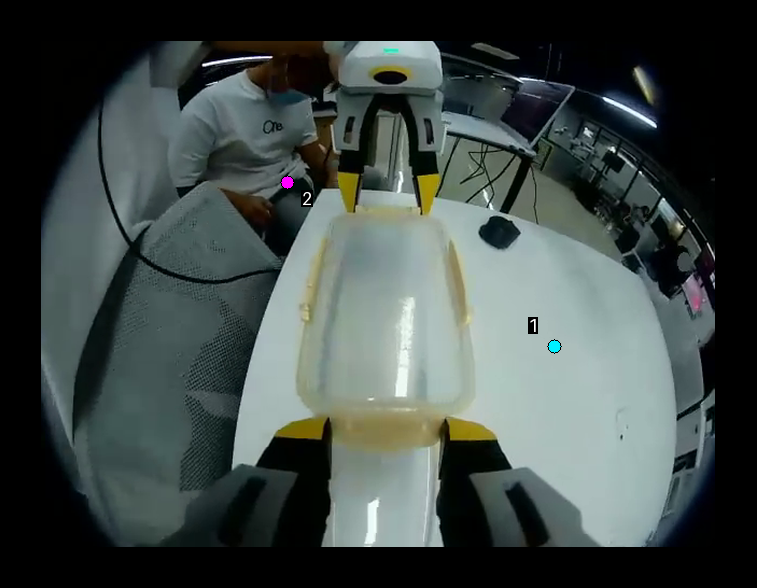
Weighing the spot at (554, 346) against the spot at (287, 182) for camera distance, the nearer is the spot at (554, 346).
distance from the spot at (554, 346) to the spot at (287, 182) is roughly 80.0cm
